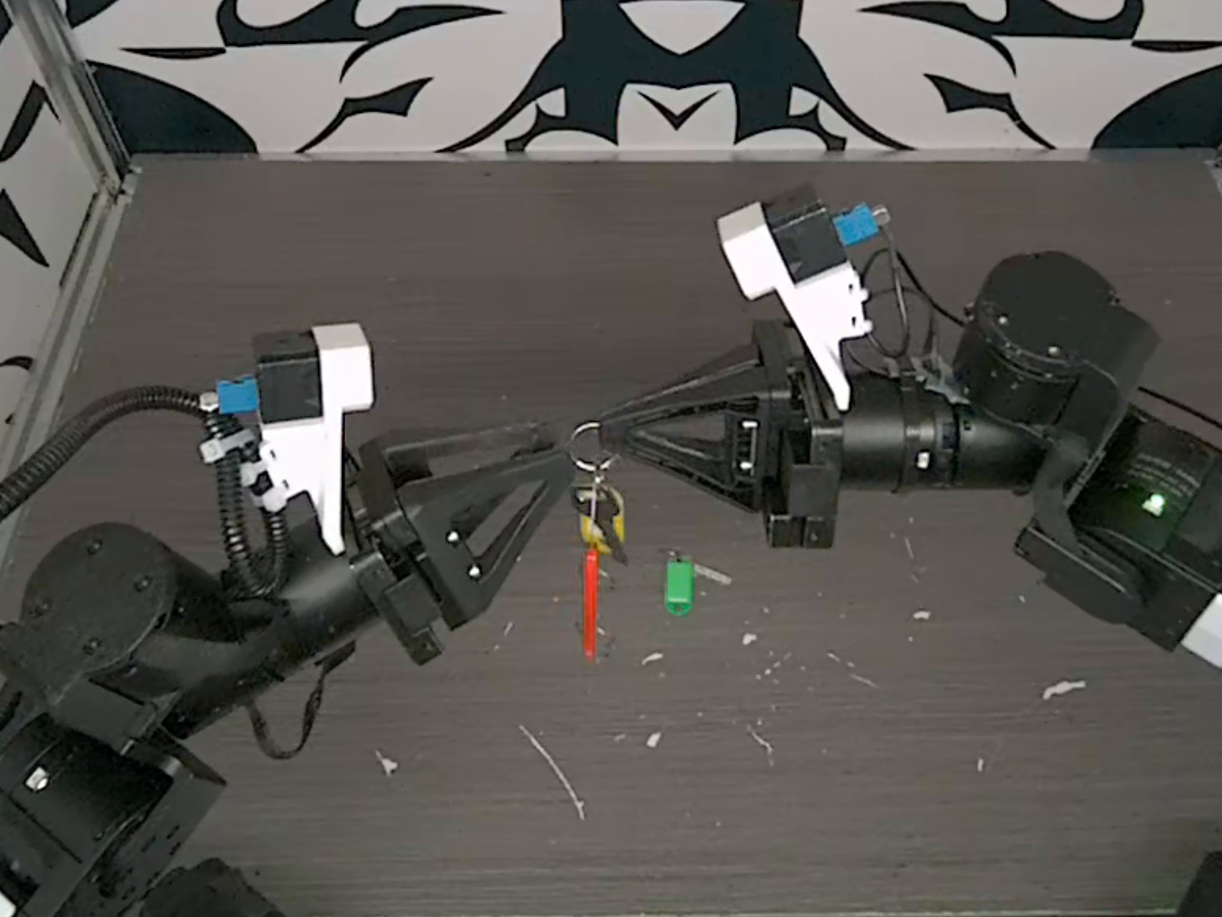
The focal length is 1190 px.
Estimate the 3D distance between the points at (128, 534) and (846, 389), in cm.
29.3
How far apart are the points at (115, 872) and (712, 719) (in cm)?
48.7
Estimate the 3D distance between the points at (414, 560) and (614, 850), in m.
0.420
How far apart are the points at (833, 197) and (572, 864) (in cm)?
71.2
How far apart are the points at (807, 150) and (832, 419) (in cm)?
81.8
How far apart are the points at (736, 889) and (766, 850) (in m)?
0.032
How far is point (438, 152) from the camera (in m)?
1.272
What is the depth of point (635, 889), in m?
0.799
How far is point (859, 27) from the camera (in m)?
1.164
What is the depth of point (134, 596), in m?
0.443
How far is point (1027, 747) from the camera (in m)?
0.855
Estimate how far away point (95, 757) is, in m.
0.489
